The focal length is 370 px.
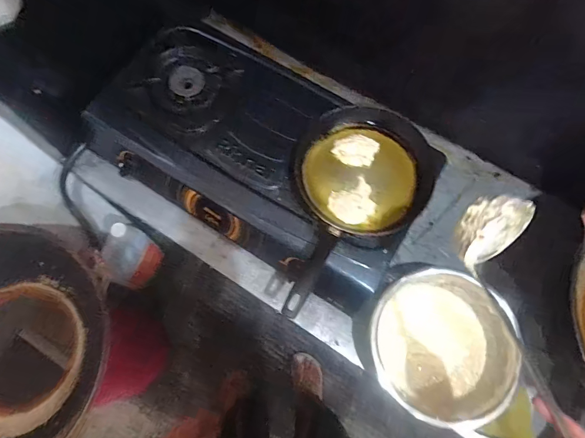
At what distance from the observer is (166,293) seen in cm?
136.0

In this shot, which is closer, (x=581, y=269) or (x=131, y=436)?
(x=581, y=269)

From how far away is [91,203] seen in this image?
1.135m

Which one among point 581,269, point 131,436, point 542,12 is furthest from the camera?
point 131,436

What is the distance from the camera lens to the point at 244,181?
2.429 feet

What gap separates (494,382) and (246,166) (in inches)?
24.64

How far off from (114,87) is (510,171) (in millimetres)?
908

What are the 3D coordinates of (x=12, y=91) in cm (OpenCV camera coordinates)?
(-50.9, -23.0, 66.5)

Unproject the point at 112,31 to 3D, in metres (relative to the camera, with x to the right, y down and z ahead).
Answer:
(-0.360, -0.372, 0.738)

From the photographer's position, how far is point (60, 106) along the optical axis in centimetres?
74.4

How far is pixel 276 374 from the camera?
52.08 inches

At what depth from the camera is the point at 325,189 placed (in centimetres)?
69.8

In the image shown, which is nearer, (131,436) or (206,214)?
(206,214)

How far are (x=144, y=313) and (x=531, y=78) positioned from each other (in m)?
1.337

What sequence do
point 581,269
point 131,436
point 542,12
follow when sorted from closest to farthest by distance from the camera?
point 581,269
point 542,12
point 131,436

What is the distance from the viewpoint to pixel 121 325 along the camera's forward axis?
4.250 ft

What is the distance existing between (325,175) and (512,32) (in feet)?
1.711

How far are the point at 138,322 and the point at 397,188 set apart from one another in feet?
3.526

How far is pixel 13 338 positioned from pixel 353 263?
107.7cm

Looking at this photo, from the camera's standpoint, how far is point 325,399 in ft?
4.352

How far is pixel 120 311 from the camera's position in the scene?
4.238 feet

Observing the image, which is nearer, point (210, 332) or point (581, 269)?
point (581, 269)

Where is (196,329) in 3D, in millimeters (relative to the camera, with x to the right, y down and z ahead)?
(-358, 412, 1364)
